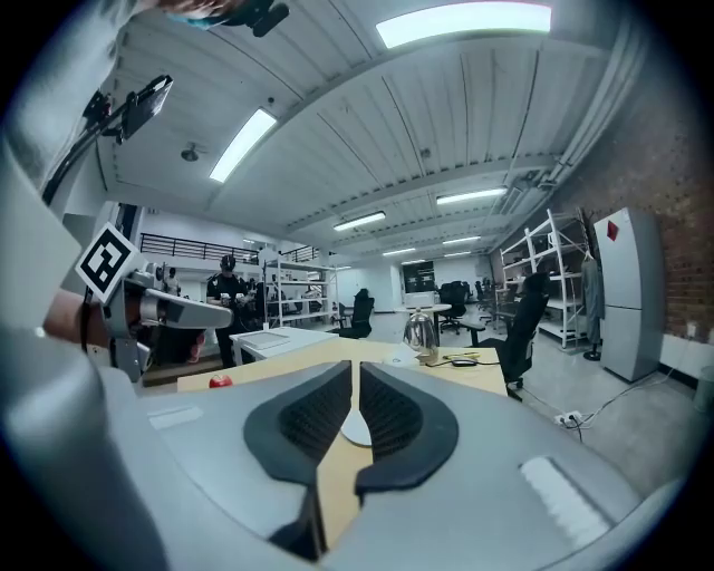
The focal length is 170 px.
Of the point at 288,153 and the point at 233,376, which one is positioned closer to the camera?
the point at 233,376

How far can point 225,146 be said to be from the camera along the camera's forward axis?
1389 millimetres

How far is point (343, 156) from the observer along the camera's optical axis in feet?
6.41

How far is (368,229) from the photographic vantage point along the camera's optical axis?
4.60m

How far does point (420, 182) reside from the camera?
2415mm

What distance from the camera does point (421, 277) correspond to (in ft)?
17.28

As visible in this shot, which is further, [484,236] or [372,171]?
[484,236]

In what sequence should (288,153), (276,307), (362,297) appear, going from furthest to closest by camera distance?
(276,307) → (362,297) → (288,153)

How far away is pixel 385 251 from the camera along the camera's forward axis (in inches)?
216.79

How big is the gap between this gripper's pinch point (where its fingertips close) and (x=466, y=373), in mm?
622

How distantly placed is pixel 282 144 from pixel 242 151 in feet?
1.92

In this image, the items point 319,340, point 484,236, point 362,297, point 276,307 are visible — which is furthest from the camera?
point 484,236

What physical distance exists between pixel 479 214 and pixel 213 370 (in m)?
6.05

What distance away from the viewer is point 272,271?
3548mm

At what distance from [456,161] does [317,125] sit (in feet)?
6.51

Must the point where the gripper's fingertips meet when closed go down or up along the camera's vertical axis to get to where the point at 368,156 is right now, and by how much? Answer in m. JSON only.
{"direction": "up", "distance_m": 1.697}

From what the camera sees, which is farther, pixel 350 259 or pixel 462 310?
pixel 350 259

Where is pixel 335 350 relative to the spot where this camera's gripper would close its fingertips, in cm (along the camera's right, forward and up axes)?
(-12.2, 80.3, -36.3)

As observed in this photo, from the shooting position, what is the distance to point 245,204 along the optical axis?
268.1 cm

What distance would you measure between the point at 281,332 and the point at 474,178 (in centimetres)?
365.3

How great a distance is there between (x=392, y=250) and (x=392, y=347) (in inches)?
190.09

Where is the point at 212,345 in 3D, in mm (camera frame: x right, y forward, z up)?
(-2536, 2275, -1173)

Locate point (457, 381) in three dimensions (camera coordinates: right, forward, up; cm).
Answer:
(32.8, 45.0, -34.0)

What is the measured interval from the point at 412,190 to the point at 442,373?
2716 millimetres

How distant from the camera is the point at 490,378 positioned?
41.5cm

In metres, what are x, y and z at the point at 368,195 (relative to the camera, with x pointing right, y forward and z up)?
(0.199, 2.866, 1.499)

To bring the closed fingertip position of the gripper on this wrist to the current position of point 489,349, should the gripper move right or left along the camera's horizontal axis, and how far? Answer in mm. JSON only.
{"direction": "right", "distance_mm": 625}
